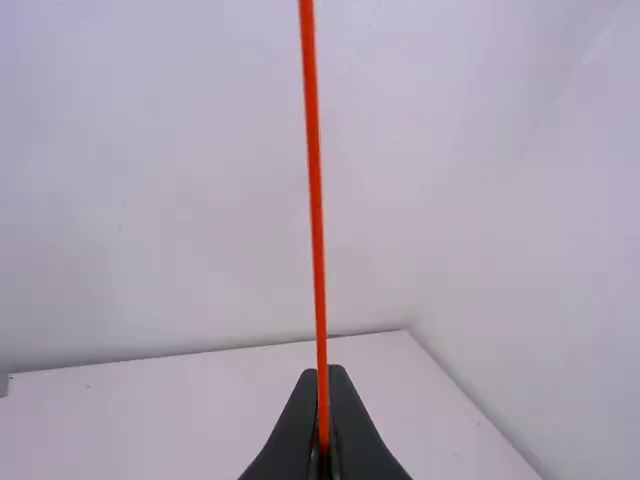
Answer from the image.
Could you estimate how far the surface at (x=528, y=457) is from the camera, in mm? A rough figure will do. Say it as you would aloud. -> seven hundred forty-two millimetres
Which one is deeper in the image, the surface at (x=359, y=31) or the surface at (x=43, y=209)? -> the surface at (x=359, y=31)
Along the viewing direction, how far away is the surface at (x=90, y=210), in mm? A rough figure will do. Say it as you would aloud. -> four hundred sixteen millimetres
